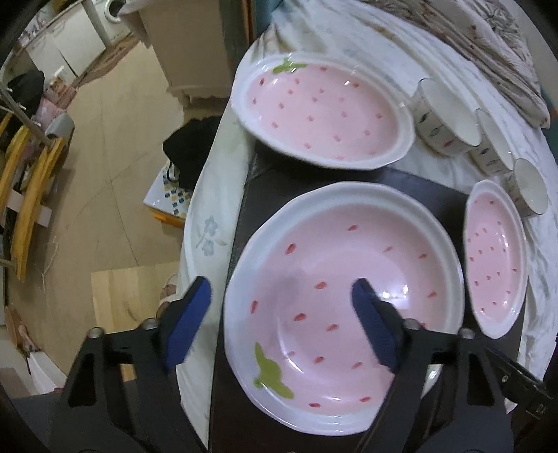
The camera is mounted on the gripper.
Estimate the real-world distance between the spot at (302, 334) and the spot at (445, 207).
Approximately 205 millimeters.
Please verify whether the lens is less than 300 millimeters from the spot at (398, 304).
Yes.
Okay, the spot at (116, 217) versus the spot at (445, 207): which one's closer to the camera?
The spot at (445, 207).
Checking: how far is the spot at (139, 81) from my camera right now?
Approximately 850 millimeters.
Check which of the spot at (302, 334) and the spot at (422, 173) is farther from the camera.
The spot at (422, 173).
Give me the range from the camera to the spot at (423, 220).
Approximately 153 millimeters.
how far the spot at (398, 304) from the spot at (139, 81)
Approximately 1480 millimeters.
